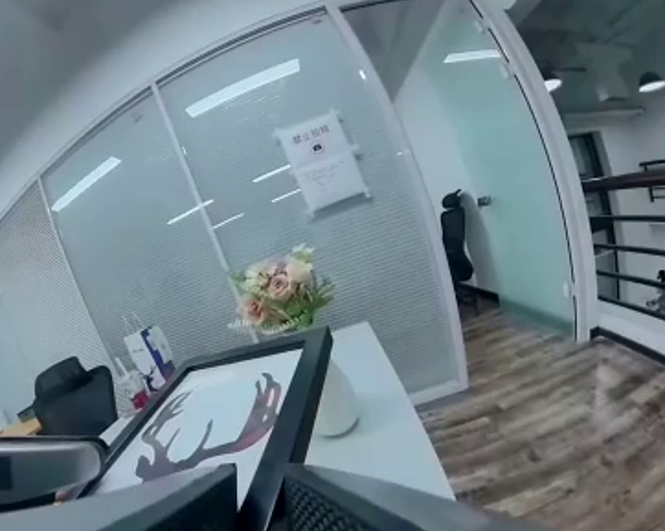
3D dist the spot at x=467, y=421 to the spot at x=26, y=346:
3.56 meters
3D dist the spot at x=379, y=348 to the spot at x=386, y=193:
1.03 meters
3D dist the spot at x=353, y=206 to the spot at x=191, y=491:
1.57 meters
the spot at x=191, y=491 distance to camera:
0.06 meters
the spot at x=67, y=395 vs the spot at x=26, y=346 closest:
the spot at x=67, y=395
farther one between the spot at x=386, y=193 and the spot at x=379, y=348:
the spot at x=386, y=193
